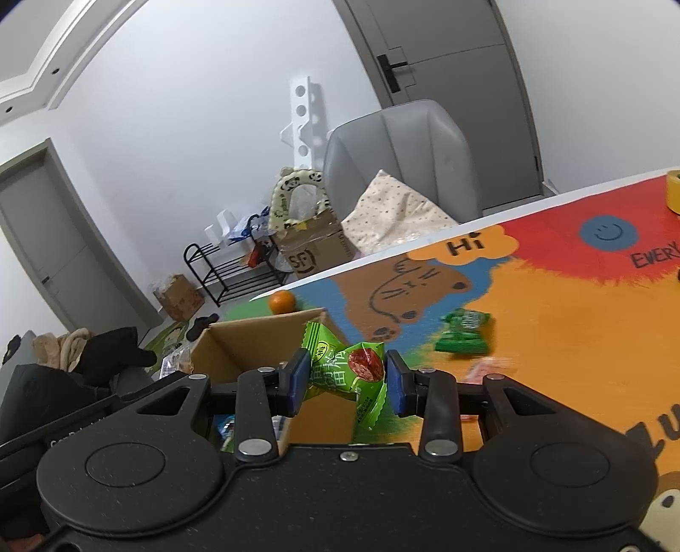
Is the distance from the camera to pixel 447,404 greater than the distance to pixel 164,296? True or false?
false
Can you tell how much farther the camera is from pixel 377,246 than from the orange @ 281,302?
approximately 0.47 m
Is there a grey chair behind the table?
Yes, there is.
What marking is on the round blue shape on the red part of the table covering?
A smiley face
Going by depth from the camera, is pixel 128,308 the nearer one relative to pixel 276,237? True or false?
false
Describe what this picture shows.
A black gripper holds a green snack packet above a table with a bright cartoon covering, with a cardboard box beside it and a chair, a rack and closed doors in the background.
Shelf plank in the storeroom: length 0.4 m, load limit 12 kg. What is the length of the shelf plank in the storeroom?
0.4 m
